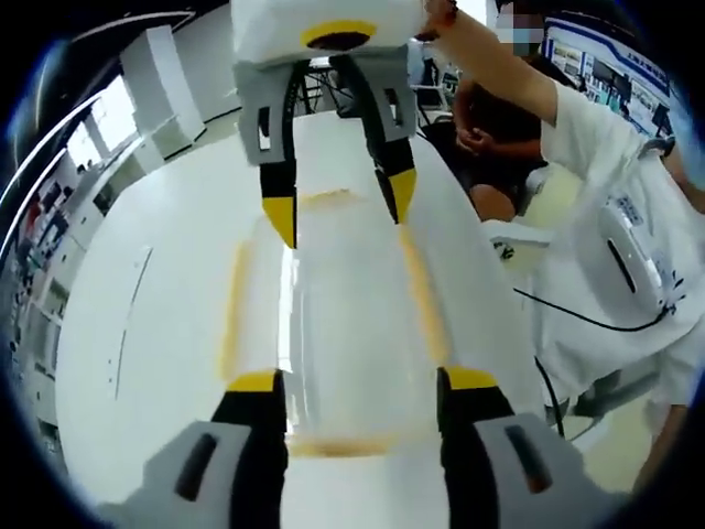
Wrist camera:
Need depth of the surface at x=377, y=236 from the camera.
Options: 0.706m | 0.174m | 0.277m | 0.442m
0.277m
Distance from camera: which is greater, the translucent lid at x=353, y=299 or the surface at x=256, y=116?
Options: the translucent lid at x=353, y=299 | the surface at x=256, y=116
the translucent lid at x=353, y=299
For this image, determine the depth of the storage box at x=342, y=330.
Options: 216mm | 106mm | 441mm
216mm
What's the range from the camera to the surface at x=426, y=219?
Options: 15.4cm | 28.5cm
28.5cm
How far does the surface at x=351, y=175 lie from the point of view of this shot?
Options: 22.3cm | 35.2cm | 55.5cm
35.2cm
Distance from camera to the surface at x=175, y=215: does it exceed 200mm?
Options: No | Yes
Yes
